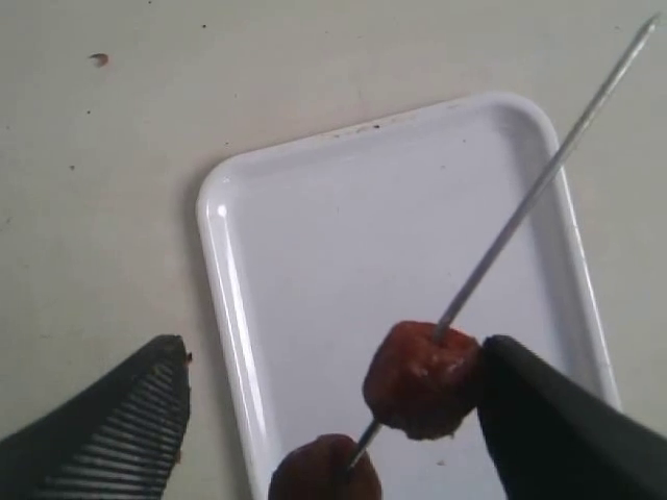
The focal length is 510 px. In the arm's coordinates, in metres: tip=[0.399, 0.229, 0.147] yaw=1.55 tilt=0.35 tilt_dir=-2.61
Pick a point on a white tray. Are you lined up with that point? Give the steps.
White tray: pixel (344, 233)
Where the gripper would land: (383, 275)
Error right in the picture: about -0.022 m
Error up in the picture: about 0.022 m
Picture right, in the arm's axes = (cos(yaw), sin(yaw)) = (cos(1.55), sin(1.55)) = (0.021, 1.000)
Picture up, in the arm's axes = (-sin(yaw), cos(yaw)) = (-1.000, 0.021)
Move = error right * picture right + error up * picture up = -0.022 * (0.021, 1.000) + 0.022 * (-1.000, 0.021) = (-0.022, -0.022) m
Target = tip + move = (0.399, 0.229) + (-0.022, -0.022) = (0.377, 0.207) m
Distance to move = sqrt((-0.022)^2 + (-0.022)^2) = 0.031 m
Lined up (within 0.02 m)? 0.031 >= 0.02, so no
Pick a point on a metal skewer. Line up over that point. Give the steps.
Metal skewer: pixel (608, 88)
Where the gripper would land: (383, 275)
Error right in the picture: about 0.108 m
Error up in the picture: about 0.098 m
Picture right, in the arm's axes = (cos(yaw), sin(yaw)) = (cos(1.55), sin(1.55)) = (0.021, 1.000)
Picture up, in the arm's axes = (-sin(yaw), cos(yaw)) = (-1.000, 0.021)
Move = error right * picture right + error up * picture up = 0.108 * (0.021, 1.000) + 0.098 * (-1.000, 0.021) = (-0.096, 0.110) m
Target = tip + move = (0.399, 0.229) + (-0.096, 0.110) = (0.303, 0.339) m
Distance to move = sqrt((-0.096)^2 + 0.110^2) = 0.146 m
Already lined up (within 0.02 m)? 0.146 >= 0.02, so no
